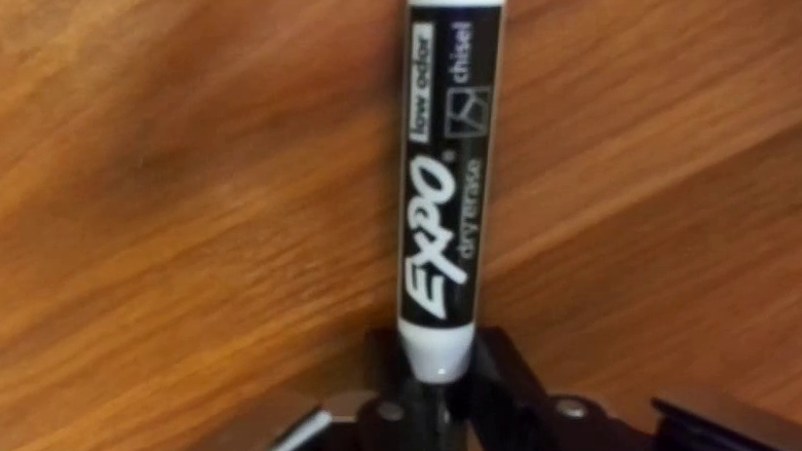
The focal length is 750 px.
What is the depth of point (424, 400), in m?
0.149
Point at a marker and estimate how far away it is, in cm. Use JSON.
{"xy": [435, 177], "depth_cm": 13.9}
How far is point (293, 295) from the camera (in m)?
0.179
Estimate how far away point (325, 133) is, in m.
0.164
